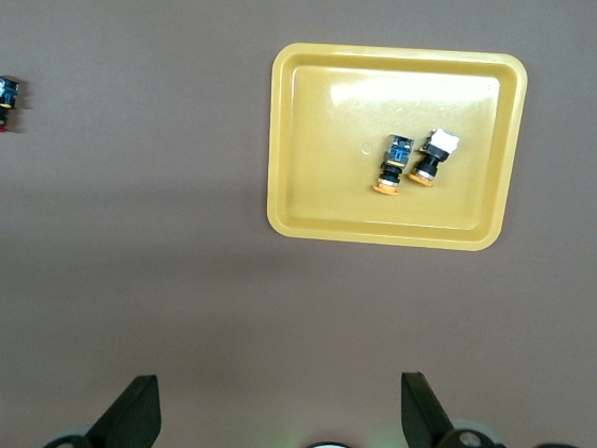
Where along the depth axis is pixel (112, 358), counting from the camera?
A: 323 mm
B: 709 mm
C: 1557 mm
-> B
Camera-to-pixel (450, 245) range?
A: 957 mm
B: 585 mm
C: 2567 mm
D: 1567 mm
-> B
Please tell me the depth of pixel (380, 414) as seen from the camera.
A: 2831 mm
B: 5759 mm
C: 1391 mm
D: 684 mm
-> D
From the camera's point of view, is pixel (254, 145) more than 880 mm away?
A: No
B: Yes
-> A
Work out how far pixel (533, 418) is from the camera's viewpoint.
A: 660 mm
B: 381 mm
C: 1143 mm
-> A
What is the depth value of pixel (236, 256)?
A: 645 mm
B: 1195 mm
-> A
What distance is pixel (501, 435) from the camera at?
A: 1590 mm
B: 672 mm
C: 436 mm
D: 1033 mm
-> B
